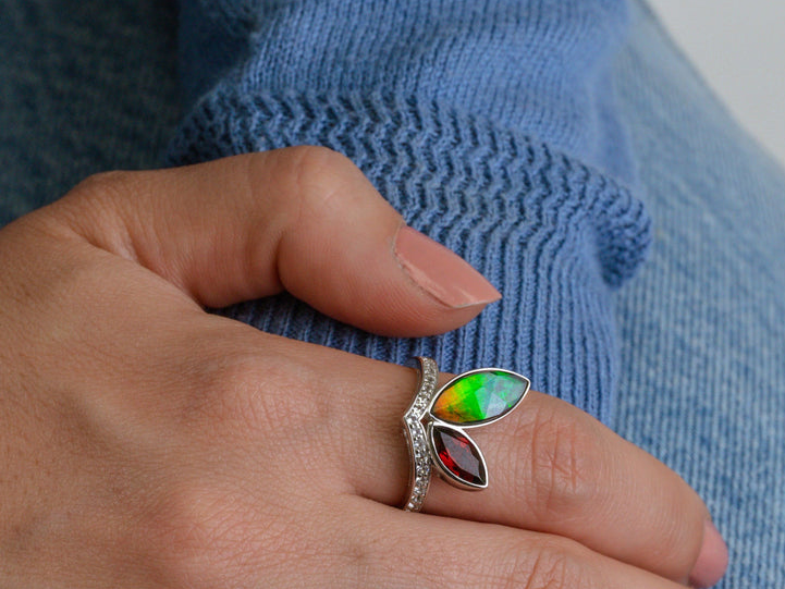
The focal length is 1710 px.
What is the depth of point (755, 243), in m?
0.35
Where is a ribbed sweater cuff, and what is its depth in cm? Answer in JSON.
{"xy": [465, 212], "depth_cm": 29.4}
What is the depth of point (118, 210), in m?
0.29
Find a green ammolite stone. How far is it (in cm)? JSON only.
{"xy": [479, 396], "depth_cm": 27.0}
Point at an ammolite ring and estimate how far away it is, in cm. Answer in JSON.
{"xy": [453, 424], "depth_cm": 27.0}
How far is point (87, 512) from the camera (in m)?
0.27
